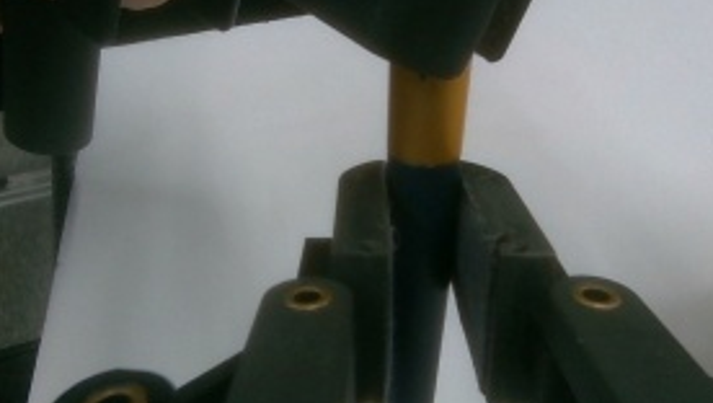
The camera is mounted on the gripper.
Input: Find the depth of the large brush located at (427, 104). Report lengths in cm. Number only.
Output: 8.0
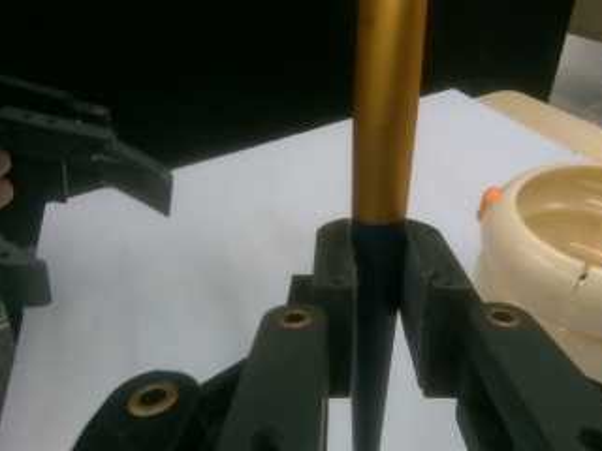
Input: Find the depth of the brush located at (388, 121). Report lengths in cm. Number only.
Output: 7.5
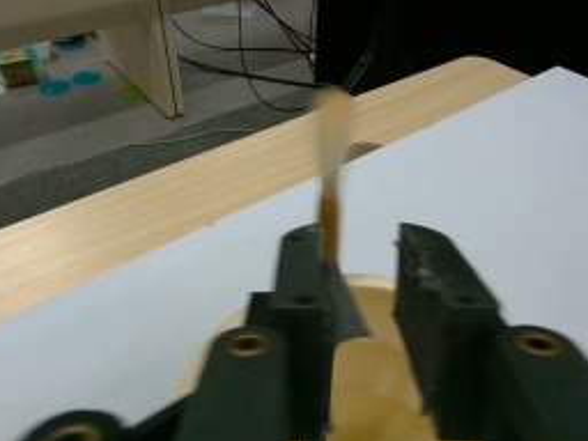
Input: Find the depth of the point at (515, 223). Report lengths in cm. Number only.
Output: 31.2
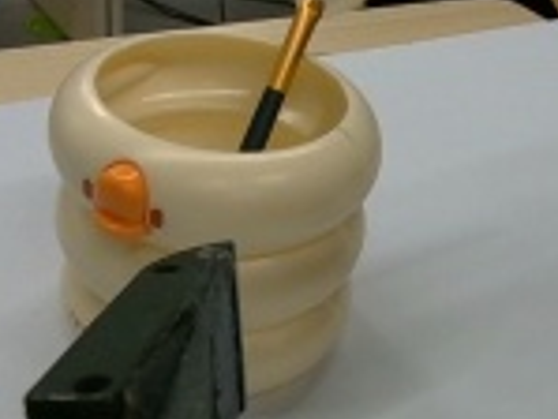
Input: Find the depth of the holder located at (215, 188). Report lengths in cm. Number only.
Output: 23.0
